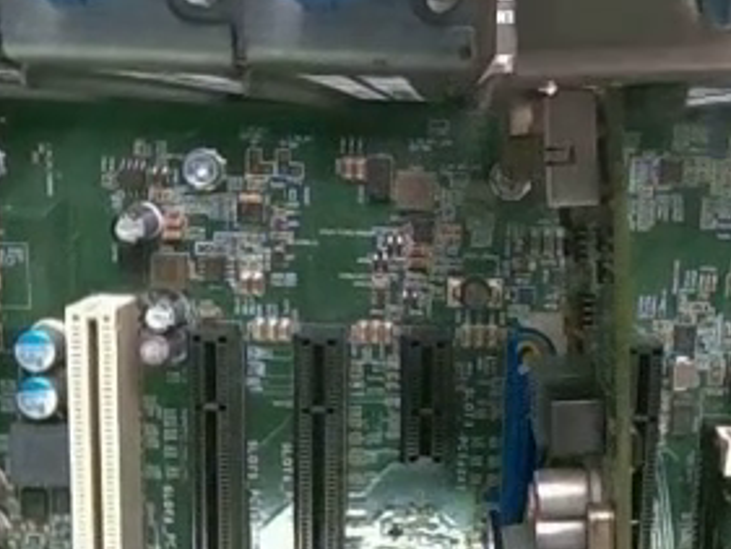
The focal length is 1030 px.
### If I'm looking through this camera, how far away is the surface at column 87, row 14?
around 9.1 centimeters

### How much more remote from the camera is the surface at column 323, row 477 than the surface at column 214, row 58?
around 11.6 centimeters

### What's the depth to the surface at column 461, row 126?
around 19.7 centimeters

### Give me the depth of the surface at column 170, row 365.
around 20.7 centimeters

### Looking at this photo, what's the depth of the surface at column 279, row 136?
around 20.0 centimeters

